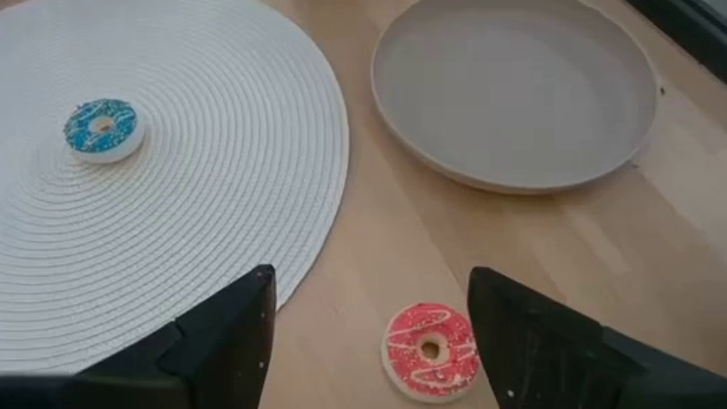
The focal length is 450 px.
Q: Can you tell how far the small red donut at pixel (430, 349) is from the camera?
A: roughly 22.3 cm
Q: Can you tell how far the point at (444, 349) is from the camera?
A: roughly 21.8 cm
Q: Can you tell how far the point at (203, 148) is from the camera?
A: roughly 29.8 cm
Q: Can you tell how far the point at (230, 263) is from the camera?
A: roughly 25.5 cm
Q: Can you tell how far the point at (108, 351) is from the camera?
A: roughly 22.8 cm
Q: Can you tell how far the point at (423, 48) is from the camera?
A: roughly 33.5 cm
